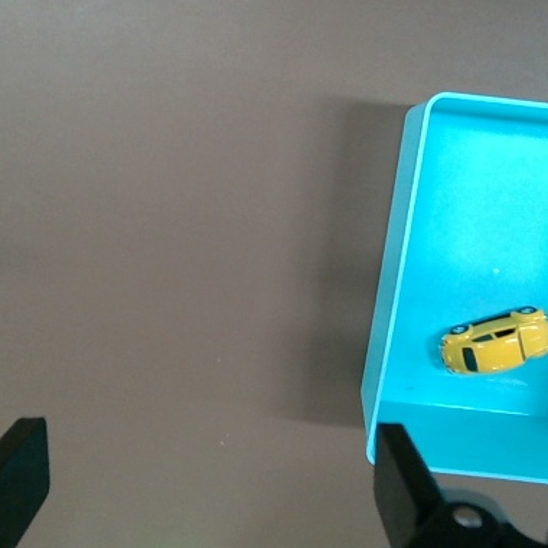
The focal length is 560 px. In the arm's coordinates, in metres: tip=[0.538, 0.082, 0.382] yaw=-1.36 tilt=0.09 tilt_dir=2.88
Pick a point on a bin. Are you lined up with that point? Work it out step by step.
Bin: pixel (394, 287)
Going straight down, the gripper lands at: (254, 215)
Error right in the picture: about 0.114 m
Error up in the picture: about -0.042 m
Picture right, in the arm's axes = (cos(yaw), sin(yaw)) = (cos(-1.36), sin(-1.36)) = (0.209, -0.978)
Picture up, in the arm's axes = (-sin(yaw), cos(yaw)) = (0.978, 0.209)
Move = error right * picture right + error up * picture up = 0.114 * (0.209, -0.978) + (-0.042) * (0.978, 0.209) = (-0.017, -0.120) m
New position = tip + move = (0.538, 0.082) + (-0.017, -0.120) = (0.521, -0.038) m
Length of the move = sqrt((-0.017)^2 + (-0.120)^2) = 0.121 m
Lined up (within 0.02 m)? 0.121 >= 0.02, so no
